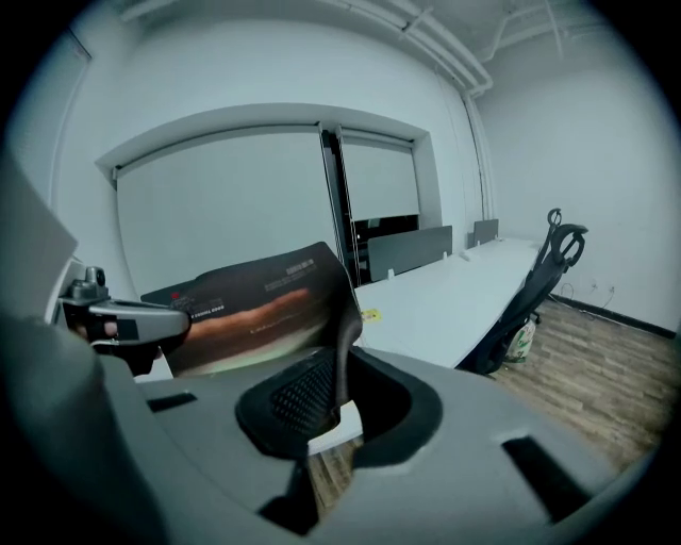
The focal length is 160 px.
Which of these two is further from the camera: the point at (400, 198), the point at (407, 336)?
point at (400, 198)
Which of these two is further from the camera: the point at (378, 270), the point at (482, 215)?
point at (482, 215)
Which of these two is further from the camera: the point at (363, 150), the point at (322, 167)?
point at (363, 150)
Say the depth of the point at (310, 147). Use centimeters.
79.3
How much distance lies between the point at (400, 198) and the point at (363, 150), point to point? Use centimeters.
46.7
